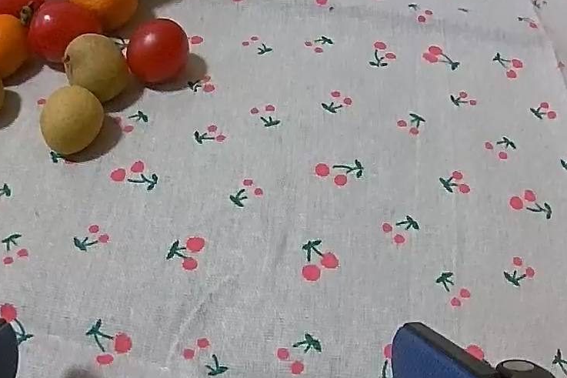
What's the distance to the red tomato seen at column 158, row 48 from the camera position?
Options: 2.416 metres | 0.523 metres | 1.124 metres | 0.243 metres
0.243 metres
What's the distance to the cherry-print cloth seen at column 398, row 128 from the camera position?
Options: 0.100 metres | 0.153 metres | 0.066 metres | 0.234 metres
0.234 metres
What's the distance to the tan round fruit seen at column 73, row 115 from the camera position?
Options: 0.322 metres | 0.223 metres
0.223 metres
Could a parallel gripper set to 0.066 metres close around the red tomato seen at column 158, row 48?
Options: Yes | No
Yes
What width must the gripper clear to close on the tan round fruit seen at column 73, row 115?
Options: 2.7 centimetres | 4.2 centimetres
2.7 centimetres
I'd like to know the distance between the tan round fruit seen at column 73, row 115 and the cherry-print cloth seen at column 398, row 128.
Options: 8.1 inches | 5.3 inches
5.3 inches
